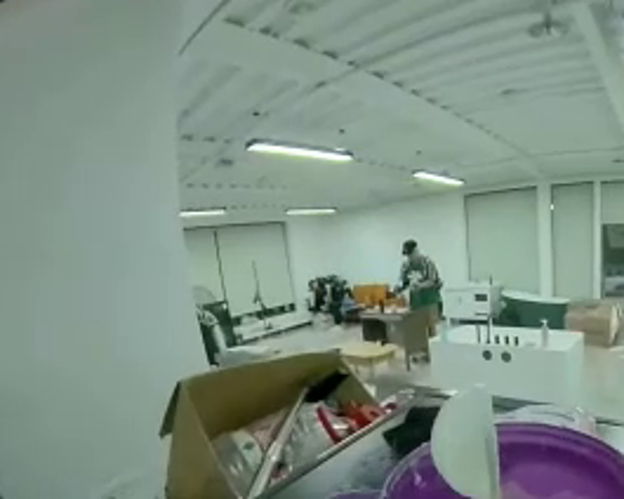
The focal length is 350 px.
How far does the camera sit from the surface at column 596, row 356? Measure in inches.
about 126.8 inches
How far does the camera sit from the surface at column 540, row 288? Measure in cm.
about 422.4 centimeters
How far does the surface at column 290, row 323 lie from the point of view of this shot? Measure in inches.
about 219.5 inches
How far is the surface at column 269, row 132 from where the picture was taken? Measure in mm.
about 4115 millimeters
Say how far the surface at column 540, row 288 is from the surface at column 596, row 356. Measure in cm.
about 129.5 centimeters
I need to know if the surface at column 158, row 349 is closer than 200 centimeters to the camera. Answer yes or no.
yes
